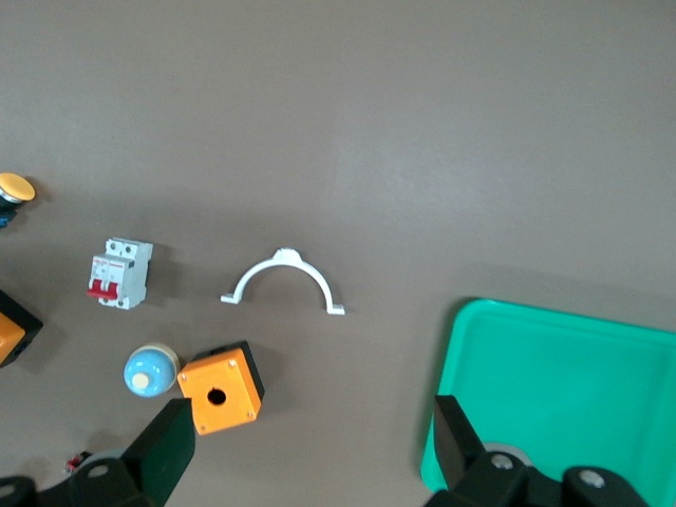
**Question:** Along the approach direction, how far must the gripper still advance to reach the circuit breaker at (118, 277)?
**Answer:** about 28.8 cm

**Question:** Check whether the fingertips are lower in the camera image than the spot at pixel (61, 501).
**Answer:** no

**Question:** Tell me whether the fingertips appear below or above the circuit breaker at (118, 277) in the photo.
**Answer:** below

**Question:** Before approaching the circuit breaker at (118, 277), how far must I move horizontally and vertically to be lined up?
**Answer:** left by 23.0 cm / up by 0.2 cm

